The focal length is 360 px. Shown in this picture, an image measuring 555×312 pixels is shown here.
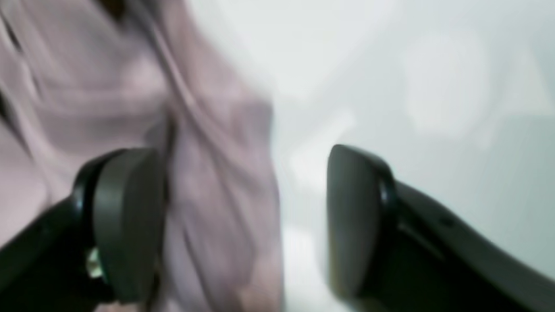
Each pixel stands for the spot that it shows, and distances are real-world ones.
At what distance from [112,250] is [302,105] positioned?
69 mm

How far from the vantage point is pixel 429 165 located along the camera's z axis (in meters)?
0.110

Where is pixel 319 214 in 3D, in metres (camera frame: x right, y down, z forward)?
(0.013, 0.019, 0.115)

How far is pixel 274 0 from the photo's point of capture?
0.368ft

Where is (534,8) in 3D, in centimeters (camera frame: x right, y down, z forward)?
(6.4, -3.7, 10.1)

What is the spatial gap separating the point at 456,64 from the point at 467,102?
11 millimetres

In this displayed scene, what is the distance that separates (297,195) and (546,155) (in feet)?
0.218

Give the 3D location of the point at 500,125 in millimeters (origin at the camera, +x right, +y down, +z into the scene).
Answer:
(60, -8, 105)

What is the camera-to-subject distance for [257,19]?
11.3cm

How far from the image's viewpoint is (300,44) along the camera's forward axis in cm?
11.2

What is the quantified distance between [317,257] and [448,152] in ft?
0.163

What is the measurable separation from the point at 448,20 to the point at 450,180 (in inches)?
1.73

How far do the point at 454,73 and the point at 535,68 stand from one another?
19 millimetres

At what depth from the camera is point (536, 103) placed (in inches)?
4.04

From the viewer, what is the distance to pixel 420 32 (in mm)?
106

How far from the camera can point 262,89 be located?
0.367ft

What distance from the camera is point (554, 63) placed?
0.101 metres

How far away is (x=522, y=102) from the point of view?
103 millimetres
